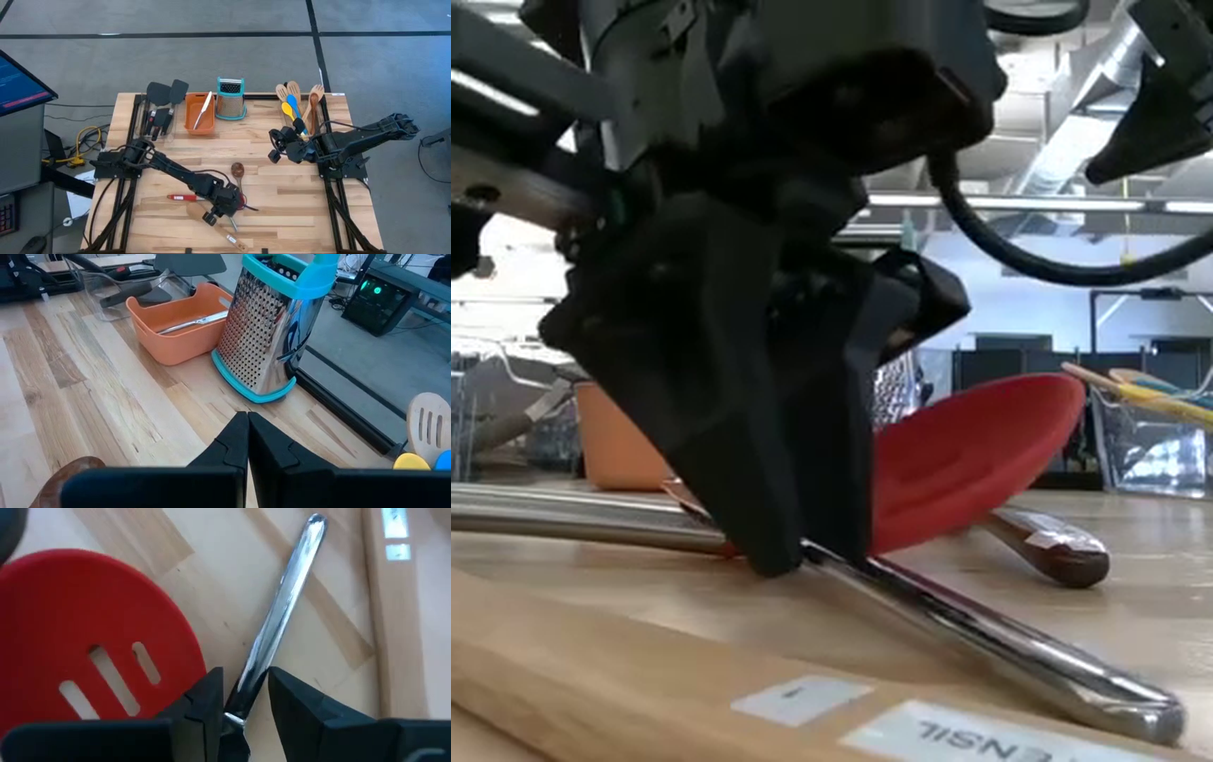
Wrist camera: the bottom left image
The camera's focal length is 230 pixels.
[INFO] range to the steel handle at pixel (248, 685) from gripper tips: 0.4 centimetres
